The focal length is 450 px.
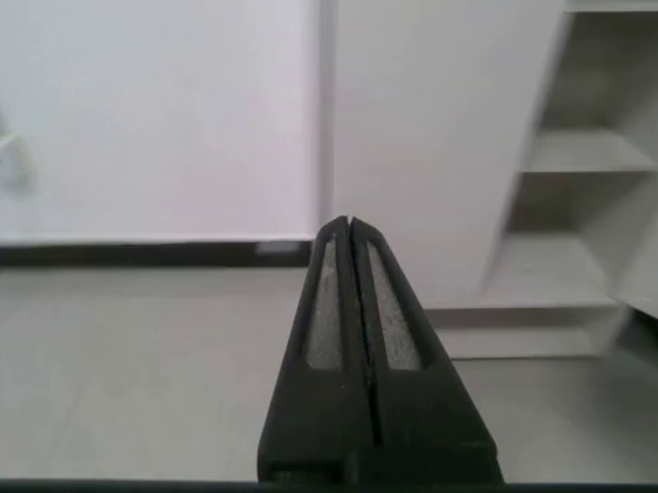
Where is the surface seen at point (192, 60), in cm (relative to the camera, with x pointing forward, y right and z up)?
(62.1, -19.2, 26.0)

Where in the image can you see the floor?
(122,370)

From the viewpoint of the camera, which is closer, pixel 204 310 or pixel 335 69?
pixel 335 69

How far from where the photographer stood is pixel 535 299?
25.15 inches

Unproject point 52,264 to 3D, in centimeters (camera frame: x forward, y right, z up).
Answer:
(78.3, -49.9, -3.3)

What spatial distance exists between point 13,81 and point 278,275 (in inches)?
19.60

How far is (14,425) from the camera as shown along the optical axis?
595 millimetres

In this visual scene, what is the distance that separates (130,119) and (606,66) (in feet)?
2.26

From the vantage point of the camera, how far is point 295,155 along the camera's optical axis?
0.71m

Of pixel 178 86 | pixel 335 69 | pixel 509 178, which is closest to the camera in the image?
pixel 335 69

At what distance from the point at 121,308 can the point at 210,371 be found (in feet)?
0.67

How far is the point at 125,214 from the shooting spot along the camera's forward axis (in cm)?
74.8

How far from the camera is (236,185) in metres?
0.73

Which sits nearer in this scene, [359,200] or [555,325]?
[359,200]

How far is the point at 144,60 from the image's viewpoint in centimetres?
61.7

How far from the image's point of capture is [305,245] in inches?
31.60

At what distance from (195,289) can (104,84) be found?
35.2 cm

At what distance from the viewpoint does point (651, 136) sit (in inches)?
22.54
